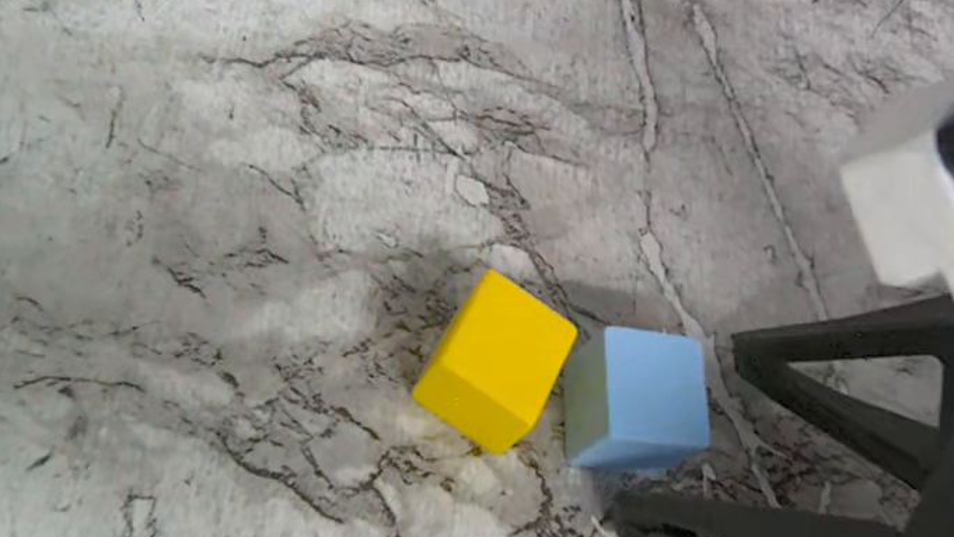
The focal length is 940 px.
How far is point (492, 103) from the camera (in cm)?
30.0
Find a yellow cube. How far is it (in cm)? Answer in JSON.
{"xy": [500, 356], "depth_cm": 23.7}
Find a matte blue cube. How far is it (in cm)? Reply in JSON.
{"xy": [631, 386], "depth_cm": 24.3}
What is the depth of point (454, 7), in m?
0.311
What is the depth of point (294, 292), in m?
0.257
